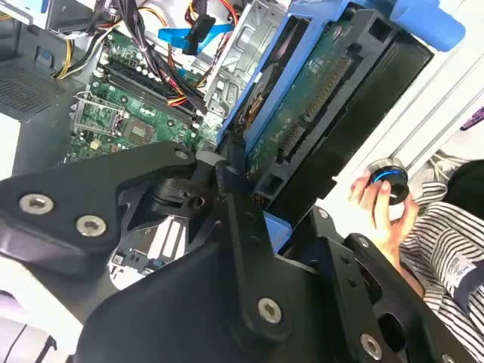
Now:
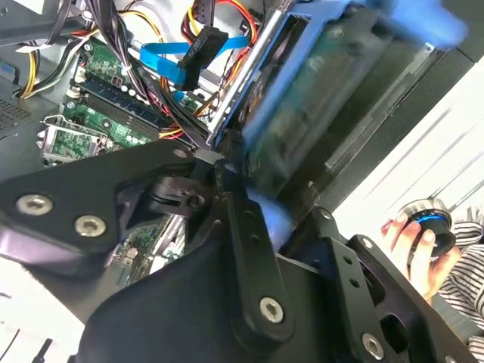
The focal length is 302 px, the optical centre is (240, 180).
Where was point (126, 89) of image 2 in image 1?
[140, 69]
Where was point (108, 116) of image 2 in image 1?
[125, 92]
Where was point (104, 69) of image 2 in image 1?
[123, 54]
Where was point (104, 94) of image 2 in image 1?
[123, 74]
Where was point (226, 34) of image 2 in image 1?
[214, 18]
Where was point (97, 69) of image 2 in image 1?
[117, 55]
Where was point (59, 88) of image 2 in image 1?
[86, 71]
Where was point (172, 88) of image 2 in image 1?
[177, 66]
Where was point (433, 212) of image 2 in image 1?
[392, 168]
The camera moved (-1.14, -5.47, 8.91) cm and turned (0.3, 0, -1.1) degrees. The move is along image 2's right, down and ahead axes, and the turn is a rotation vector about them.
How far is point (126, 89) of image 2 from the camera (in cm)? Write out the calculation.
Same point in image 1: (140, 69)
Lens distortion: small
Without the rotation = (140, 69) rotated by (-0.3, 0, 1.1) degrees = (142, 69)
Disparity in y = 69 - 89 = -20 px
Pixels from centre = 69 - 180 = -111 px
Depth = (focal length * move down - pixels from centre * move ahead) / disparity = (302 * (-5.47) - (-111) * 8.91) / (-20) = (-1651.94 - (-989.01)) / (-20) = -662.93 / (-20) = 33.1 cm
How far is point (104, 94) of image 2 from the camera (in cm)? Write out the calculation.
Same point in image 1: (123, 74)
Lens distortion: small
Without the rotation = (123, 74) rotated by (-0.3, 0, 1.1) degrees = (125, 74)
Disparity in x = 125 - 104 = 21 px
Pixels from centre = 125 - 240 = -115 px
Depth = (focal length * move right - pixels from centre * move ahead) / disparity = (302 * (-1.14) - (-115) * 8.91) / 21 = (-344.28 - (-1024.65)) / 21 = 680.37 / 21 = 32.4 cm
